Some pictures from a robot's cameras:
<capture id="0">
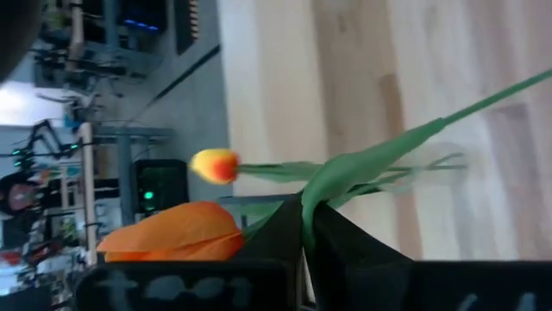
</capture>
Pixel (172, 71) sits 3.0 m from the camera.
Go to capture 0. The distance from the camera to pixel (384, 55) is 0.4 m.
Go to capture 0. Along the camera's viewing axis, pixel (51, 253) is 2.6 m out.
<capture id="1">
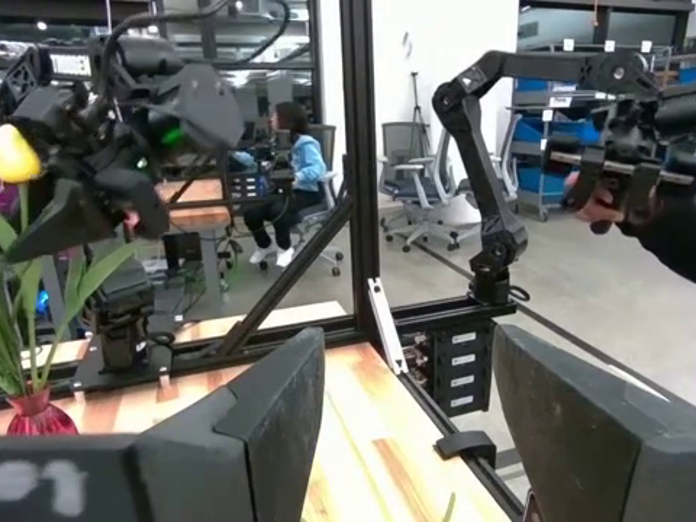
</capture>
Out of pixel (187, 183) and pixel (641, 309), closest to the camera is pixel (187, 183).
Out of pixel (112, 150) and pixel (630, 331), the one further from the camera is pixel (630, 331).
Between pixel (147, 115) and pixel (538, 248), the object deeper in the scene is pixel (538, 248).
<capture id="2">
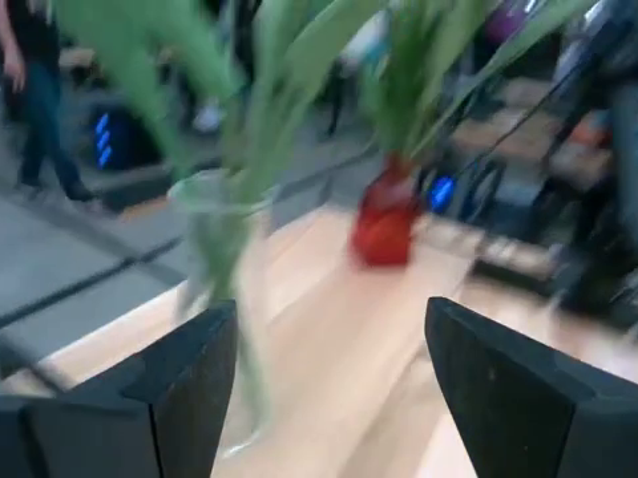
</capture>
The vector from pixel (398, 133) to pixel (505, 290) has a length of 0.4 m.
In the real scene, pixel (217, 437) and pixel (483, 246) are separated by 0.8 m, point to point.
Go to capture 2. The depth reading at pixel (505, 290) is 0.7 m.
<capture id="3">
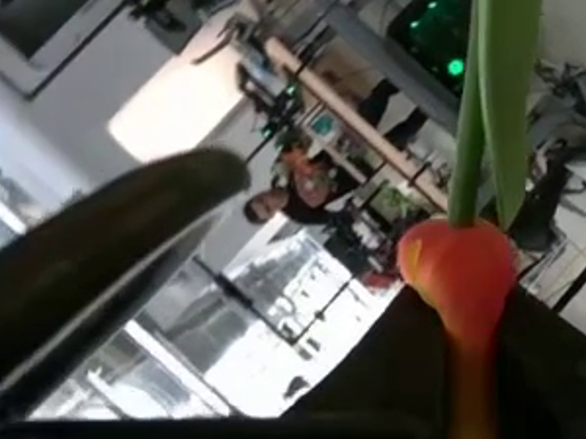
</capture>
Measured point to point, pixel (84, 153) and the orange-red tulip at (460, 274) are 4.2 m apart.
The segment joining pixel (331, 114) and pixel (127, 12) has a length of 1.5 m.
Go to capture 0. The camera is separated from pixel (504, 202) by 0.3 m.
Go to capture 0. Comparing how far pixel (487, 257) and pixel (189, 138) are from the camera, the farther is pixel (189, 138).
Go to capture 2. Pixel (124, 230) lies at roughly 2.4 m from the camera.
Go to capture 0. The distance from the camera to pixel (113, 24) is 3.0 m.
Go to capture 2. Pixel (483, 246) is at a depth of 0.8 m.
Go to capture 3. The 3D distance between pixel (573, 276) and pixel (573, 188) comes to 0.5 m.
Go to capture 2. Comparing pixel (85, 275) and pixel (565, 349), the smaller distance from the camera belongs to pixel (565, 349).
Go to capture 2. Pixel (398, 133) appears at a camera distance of 0.4 m.
